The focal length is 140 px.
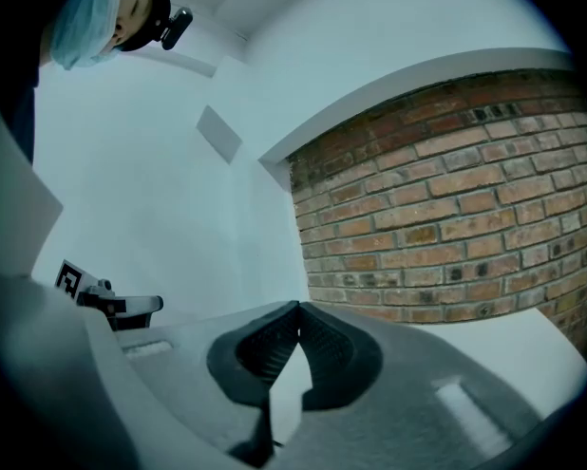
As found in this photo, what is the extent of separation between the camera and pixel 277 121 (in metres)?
0.447

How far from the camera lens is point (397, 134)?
326 mm

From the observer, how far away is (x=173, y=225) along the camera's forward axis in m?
0.421

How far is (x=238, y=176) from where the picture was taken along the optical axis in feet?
1.777

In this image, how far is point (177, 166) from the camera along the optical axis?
1.452 ft

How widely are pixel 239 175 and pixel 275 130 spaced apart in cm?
22.3

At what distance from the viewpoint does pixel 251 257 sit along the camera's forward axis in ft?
1.540

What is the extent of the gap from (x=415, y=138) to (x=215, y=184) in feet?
2.432

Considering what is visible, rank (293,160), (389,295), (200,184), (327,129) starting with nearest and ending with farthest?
(389,295)
(327,129)
(200,184)
(293,160)

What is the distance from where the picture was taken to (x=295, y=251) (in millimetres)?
593

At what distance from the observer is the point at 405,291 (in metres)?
0.346

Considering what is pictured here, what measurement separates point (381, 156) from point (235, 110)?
61.3 cm

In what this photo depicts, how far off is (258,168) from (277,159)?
0.096 m

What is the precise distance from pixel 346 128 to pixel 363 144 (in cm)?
10.0

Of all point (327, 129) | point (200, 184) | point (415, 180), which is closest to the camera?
point (415, 180)

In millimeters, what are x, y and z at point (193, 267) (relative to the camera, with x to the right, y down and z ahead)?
(-356, 117, 448)

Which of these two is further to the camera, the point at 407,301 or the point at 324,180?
the point at 324,180

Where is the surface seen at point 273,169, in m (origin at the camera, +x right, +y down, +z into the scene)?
(-0.089, -0.283, 0.584)

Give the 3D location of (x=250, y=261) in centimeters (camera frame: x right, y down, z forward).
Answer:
(-15.1, 9.3, 48.8)

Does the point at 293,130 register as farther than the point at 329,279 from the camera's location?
No

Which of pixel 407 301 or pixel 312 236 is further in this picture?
pixel 312 236

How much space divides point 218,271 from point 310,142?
636 millimetres

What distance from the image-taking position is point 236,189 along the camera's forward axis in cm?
55.2
